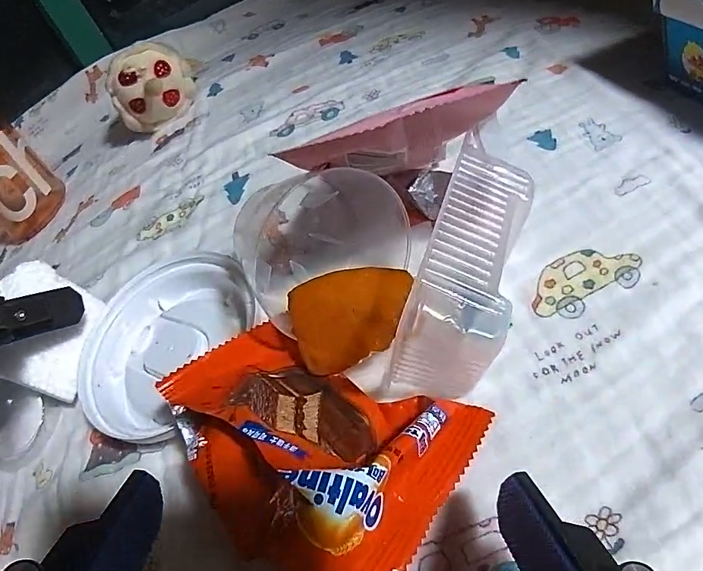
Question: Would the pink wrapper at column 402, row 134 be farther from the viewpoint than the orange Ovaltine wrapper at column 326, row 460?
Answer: Yes.

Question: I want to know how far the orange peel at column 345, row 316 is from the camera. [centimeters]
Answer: 15.9

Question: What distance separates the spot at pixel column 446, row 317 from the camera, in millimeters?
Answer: 120

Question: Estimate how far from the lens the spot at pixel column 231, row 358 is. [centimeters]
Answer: 16.4

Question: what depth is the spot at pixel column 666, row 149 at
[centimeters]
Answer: 19.4

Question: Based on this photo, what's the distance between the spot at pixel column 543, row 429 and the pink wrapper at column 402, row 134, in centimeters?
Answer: 10.4

